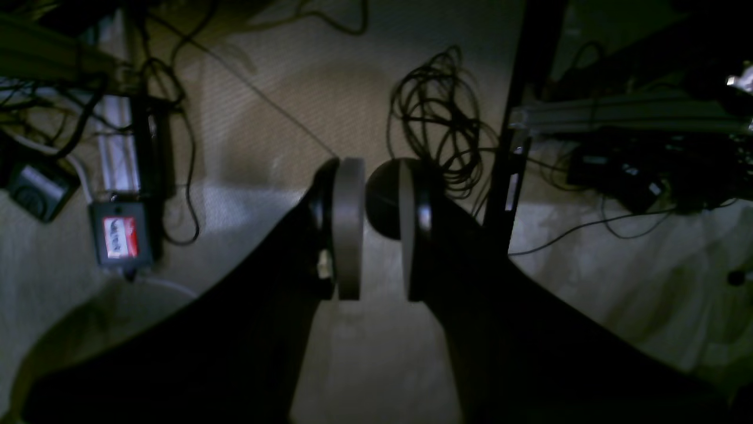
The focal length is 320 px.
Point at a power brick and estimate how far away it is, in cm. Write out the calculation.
Pixel: (120, 235)
Edge pixels: (123, 201), (127, 268)
Size in pixels = sqrt((127 - 123)^2 + (268 - 201)^2) = 67 px
Physical size: about 13.1 cm
Distance = focal length * physical size / size in pixels = 320 * 13.1 / 67 = 62.6 cm
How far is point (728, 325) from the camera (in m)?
1.317
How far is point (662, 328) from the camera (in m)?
1.211
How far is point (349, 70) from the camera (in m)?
0.741
